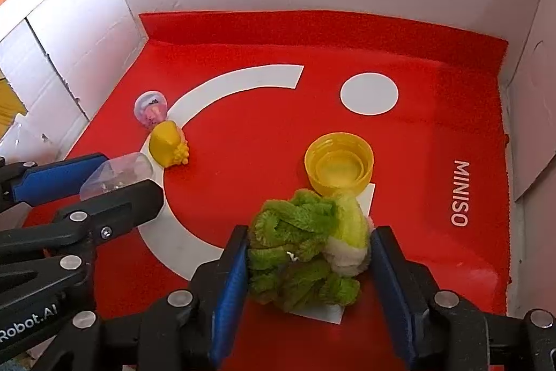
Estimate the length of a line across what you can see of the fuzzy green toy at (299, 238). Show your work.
Actual size ≈ 4.2 cm
Endpoints: (295, 192), (306, 305)
Size in pixels = √((306 - 295)² + (305 - 192)²) = 114 px
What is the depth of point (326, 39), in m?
0.198
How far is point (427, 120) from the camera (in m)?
0.164
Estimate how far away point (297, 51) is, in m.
0.206
